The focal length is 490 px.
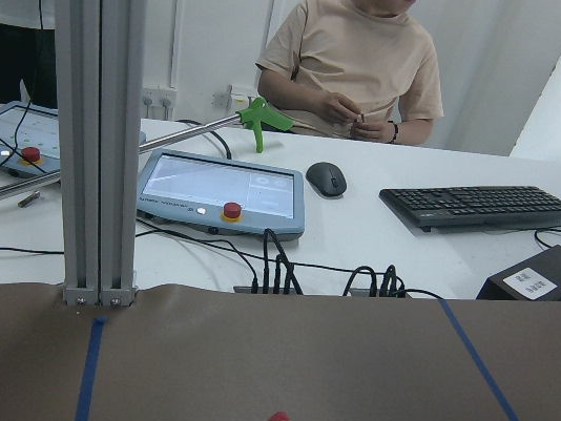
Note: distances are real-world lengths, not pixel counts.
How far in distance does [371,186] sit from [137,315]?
69.8cm

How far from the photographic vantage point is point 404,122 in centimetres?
169.1

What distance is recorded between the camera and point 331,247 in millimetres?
844

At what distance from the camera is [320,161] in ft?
3.704

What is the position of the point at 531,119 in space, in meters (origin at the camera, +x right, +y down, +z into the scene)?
(1.008, -0.367, 2.015)

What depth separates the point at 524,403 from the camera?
49.6 centimetres

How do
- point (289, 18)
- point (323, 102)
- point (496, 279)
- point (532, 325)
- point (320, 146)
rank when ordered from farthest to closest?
1. point (289, 18)
2. point (323, 102)
3. point (320, 146)
4. point (496, 279)
5. point (532, 325)

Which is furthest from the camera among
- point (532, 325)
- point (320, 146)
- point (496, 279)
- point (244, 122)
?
point (320, 146)

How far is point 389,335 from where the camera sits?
0.539 meters

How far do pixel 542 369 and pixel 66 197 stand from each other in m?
0.526

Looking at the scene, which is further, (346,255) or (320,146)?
(320,146)

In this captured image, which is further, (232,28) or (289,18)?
(232,28)

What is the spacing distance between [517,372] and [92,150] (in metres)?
0.486

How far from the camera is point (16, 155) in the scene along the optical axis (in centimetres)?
82.5

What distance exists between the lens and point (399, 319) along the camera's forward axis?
56.5 cm

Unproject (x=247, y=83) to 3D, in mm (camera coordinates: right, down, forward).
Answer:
(-164, -625, 2419)

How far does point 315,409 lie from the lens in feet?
1.435

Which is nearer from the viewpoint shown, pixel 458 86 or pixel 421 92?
pixel 421 92

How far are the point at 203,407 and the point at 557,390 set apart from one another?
0.376 m

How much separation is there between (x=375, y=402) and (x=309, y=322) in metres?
0.109

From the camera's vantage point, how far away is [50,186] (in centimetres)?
82.8

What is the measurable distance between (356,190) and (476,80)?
1.573 metres

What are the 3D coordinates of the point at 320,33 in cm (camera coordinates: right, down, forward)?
(12.9, -56.8, 158.9)
